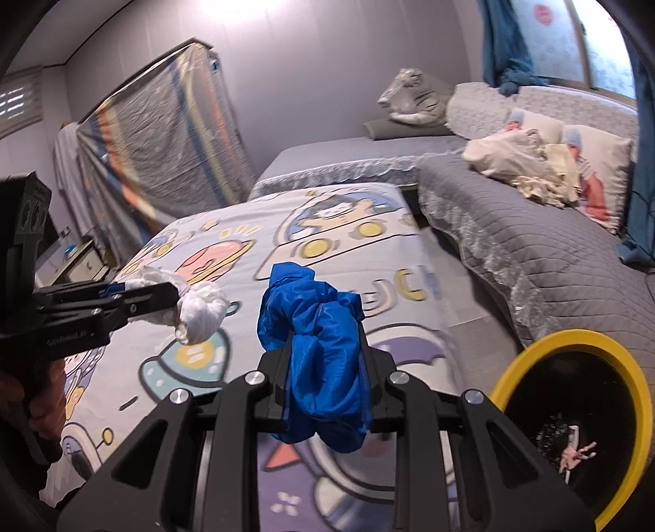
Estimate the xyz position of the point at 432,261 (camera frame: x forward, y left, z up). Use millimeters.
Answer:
(1146, -508, 23)

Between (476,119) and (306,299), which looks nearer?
(306,299)

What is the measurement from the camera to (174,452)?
40 millimetres

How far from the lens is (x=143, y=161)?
1.496m

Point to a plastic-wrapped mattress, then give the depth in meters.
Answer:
[163, 135], 1.413 meters

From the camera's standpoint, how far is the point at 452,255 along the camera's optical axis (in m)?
1.152

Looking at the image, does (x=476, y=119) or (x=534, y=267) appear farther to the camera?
(x=476, y=119)

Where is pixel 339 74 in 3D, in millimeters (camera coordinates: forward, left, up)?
(1671, -105, 1624)

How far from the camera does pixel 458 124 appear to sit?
155.1 cm

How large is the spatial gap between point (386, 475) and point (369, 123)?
214.7cm

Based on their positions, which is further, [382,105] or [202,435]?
[382,105]

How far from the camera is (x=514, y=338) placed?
70.5cm

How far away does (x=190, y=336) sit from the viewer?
0.147m

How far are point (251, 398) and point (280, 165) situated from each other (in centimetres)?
164.3

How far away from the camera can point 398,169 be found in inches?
48.61

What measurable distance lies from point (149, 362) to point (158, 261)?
318 mm

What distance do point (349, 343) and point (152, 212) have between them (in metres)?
2.291

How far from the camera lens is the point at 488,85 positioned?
3.793ft

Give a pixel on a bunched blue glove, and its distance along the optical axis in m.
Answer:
[319, 368], 0.093 m

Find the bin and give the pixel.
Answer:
[565, 348]
